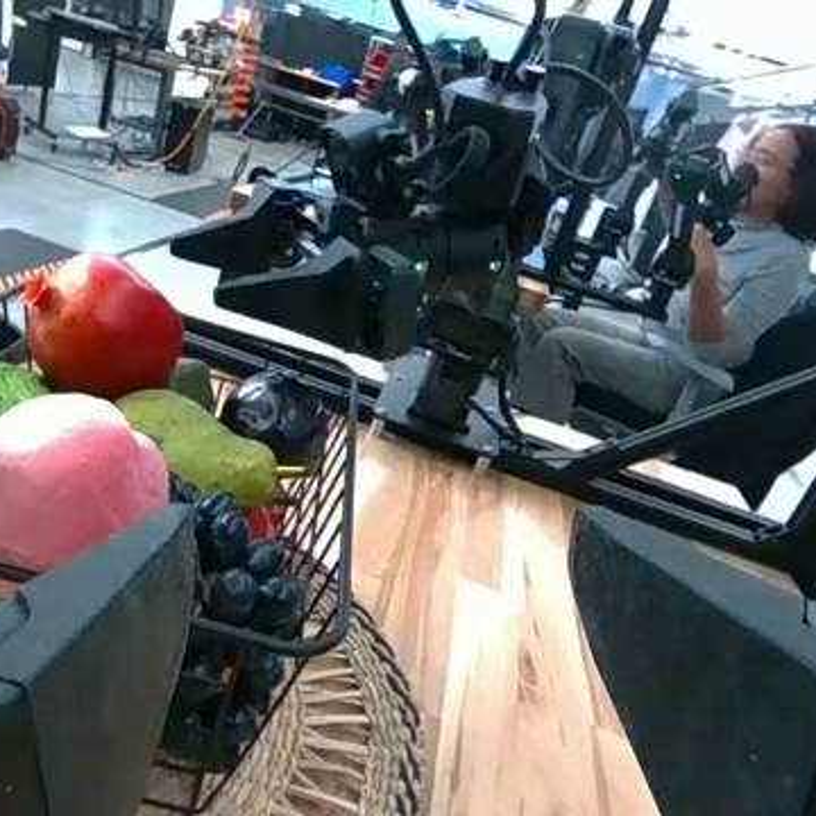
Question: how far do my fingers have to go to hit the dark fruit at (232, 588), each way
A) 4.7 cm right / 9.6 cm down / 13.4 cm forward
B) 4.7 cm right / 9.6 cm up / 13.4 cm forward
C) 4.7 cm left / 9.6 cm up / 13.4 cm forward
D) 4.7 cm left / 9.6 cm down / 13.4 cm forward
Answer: D

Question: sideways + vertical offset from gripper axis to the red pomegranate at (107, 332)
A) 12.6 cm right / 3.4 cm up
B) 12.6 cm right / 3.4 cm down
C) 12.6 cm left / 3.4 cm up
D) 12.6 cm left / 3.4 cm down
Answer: D

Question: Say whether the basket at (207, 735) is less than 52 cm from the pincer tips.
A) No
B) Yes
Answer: B

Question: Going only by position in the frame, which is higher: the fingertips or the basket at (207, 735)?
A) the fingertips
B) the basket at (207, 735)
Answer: A

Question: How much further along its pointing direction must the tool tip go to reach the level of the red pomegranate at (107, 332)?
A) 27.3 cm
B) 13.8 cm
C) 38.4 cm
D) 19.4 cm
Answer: A

